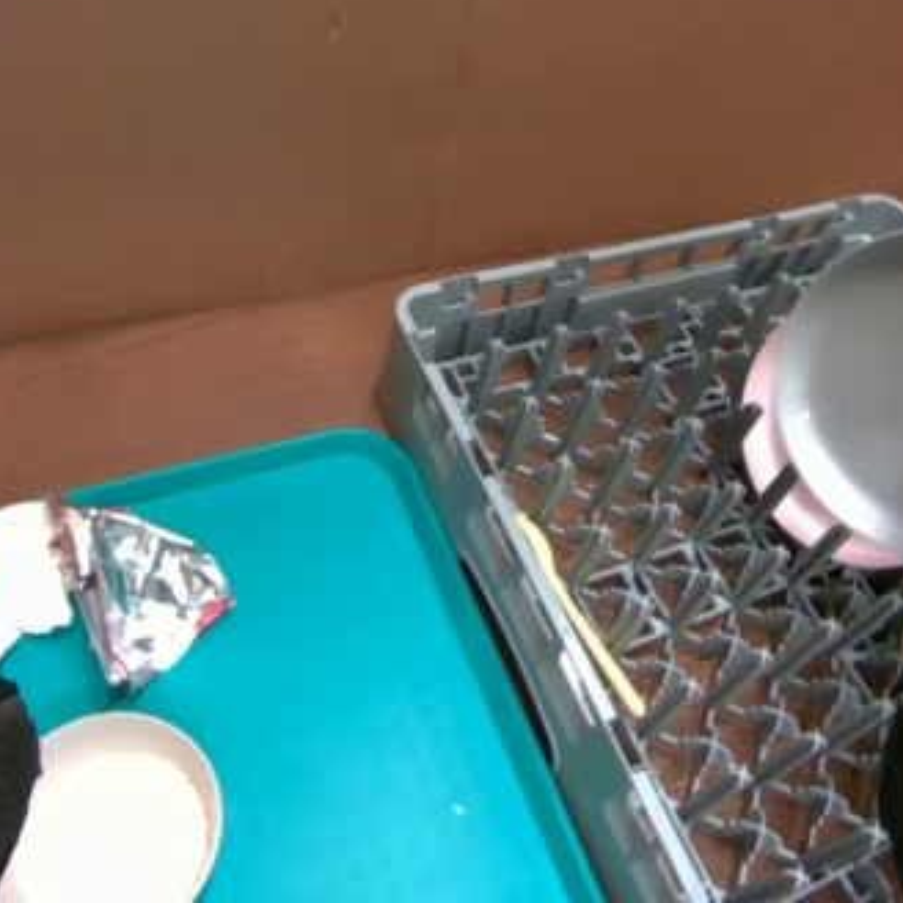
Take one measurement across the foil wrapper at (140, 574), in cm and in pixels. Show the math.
True span ≈ 7.7 cm
Edges: (76, 601), (200, 549)
Apparent span = √((200 - 76)² + (601 - 549)²) = 134 px
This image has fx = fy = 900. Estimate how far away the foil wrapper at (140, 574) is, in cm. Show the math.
Distance from the camera = focal length × true span / apparent span = 900 × 7.7 / 134 = 51.7 cm
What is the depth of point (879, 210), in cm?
79.8
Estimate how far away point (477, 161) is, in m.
0.718
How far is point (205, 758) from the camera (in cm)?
49.3
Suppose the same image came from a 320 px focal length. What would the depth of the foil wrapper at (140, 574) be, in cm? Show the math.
Distance from the camera = focal length × true span / apparent span = 320 × 7.7 / 134 = 18.4 cm
